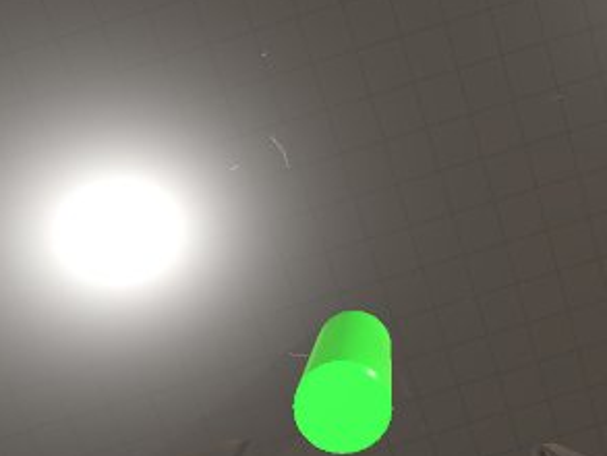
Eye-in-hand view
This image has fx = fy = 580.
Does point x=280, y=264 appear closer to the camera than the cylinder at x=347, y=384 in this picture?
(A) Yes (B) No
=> B
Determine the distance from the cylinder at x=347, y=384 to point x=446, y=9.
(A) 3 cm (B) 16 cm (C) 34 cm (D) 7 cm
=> B
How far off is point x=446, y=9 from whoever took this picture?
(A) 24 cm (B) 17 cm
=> A
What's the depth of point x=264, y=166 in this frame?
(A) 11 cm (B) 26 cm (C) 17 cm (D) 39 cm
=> B
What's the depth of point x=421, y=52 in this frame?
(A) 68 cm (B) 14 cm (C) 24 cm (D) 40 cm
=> C
